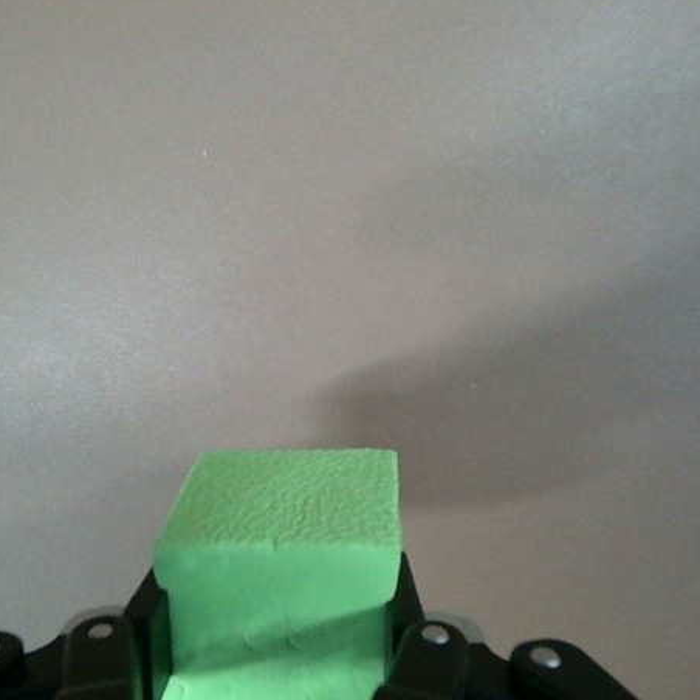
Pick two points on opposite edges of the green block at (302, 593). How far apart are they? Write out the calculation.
True size: about 4.9 cm
Endpoints: (169, 593), (392, 593)
Size in pixels = 392 - 169 = 223 px
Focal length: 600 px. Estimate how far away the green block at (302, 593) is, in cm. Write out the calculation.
Depth = focal length * true size / size in pixels = 600 * 4.9 / 223 = 13.2 cm
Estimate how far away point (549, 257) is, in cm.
23.7
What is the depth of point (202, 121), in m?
0.235
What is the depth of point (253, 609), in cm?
13.3
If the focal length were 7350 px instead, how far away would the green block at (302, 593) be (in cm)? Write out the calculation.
Depth = focal length * true size / size in pixels = 7350 * 4.9 / 223 = 161.5 cm
